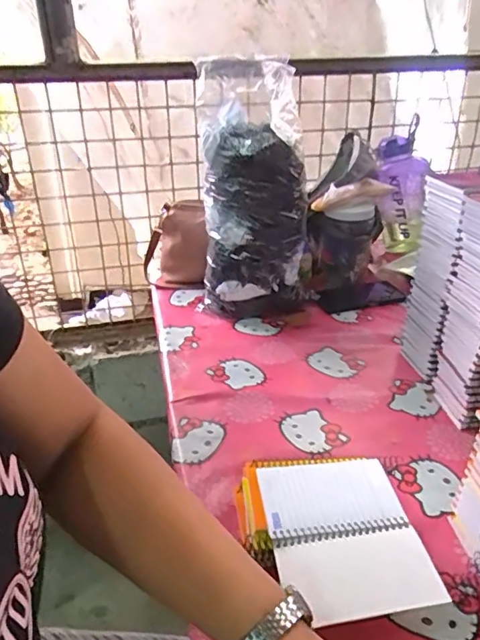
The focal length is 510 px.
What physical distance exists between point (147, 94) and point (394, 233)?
0.586 meters

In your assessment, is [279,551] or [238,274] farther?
[238,274]

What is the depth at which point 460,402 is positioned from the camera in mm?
662

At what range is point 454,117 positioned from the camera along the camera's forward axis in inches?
46.21

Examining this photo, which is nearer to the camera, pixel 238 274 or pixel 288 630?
pixel 288 630

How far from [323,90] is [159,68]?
13.50 inches

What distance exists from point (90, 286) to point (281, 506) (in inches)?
31.14

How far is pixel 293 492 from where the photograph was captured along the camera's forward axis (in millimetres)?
503

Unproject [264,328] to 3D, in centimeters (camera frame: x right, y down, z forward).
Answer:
(4.2, 1.4, 87.1)

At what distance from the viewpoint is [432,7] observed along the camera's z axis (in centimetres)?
157.6

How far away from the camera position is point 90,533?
37.3cm

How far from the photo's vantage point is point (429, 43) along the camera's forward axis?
1638mm

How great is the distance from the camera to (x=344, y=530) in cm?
47.0

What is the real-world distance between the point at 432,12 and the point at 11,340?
1750 mm

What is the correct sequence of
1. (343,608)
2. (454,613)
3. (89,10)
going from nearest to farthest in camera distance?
(343,608) → (454,613) → (89,10)

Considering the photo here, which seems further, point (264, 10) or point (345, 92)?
point (264, 10)

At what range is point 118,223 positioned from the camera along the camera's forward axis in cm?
108.1

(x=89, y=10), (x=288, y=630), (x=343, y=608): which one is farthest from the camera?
(x=89, y=10)

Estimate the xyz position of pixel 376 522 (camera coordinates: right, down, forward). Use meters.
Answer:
(0.126, 0.188, 0.474)

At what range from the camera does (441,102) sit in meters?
1.140

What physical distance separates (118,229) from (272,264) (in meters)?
0.403

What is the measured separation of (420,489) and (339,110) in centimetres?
81.8

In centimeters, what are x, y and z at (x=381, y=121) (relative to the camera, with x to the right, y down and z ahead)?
(30.5, -42.8, 110.1)
